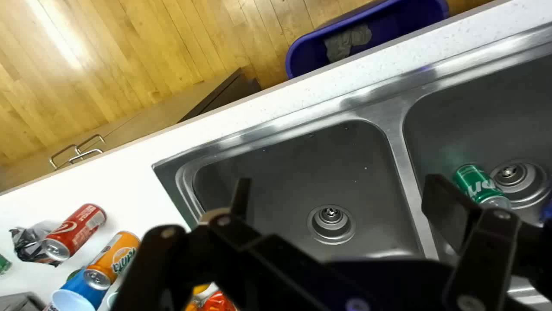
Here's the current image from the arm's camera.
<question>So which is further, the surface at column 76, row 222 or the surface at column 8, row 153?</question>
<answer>the surface at column 8, row 153</answer>
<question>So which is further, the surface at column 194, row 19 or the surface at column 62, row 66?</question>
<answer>the surface at column 62, row 66</answer>
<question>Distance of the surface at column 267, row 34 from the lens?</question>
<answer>about 1.25 m</answer>
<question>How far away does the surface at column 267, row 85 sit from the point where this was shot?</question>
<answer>about 1.35 m</answer>
